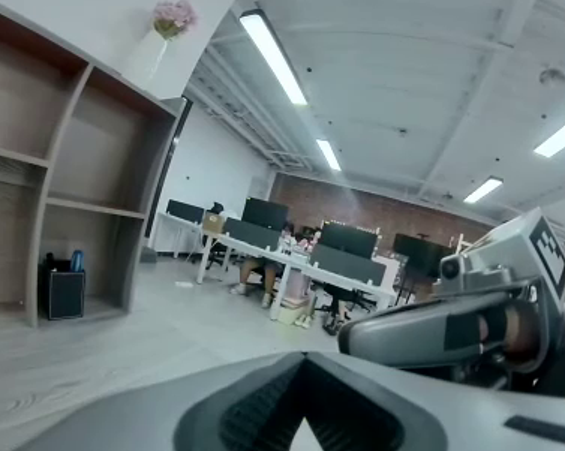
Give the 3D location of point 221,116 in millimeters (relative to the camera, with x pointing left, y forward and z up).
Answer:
(969, 3374, 1715)

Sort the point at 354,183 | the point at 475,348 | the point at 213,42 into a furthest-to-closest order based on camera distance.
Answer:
the point at 354,183 → the point at 213,42 → the point at 475,348

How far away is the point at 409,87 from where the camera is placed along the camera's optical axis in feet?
5.869

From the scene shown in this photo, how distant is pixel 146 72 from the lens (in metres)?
0.442

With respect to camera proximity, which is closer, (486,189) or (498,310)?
(498,310)

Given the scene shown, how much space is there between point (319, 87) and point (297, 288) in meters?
2.211

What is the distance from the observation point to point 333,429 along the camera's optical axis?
2.82 inches

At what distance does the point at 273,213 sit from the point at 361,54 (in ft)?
5.761

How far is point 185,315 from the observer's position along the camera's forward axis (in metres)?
1.828

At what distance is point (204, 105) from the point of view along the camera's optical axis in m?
3.245

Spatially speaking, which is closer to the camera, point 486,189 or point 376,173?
point 486,189

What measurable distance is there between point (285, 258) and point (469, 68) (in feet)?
7.648

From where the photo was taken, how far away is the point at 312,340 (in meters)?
2.009

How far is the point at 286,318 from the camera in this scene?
2.271m

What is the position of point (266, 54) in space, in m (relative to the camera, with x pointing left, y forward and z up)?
(0.143, 1.529, 1.301)

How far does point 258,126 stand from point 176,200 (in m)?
1.778

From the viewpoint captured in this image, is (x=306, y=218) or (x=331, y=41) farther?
(x=306, y=218)

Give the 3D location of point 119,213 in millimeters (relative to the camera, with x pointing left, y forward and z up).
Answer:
(337, 422, 29)

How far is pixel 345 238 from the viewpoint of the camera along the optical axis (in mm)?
2106

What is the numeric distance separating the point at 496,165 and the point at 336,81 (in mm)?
2264

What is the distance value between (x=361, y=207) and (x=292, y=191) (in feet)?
4.790

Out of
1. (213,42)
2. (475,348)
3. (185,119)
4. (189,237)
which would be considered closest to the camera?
(475,348)

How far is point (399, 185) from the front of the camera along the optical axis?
3932 millimetres
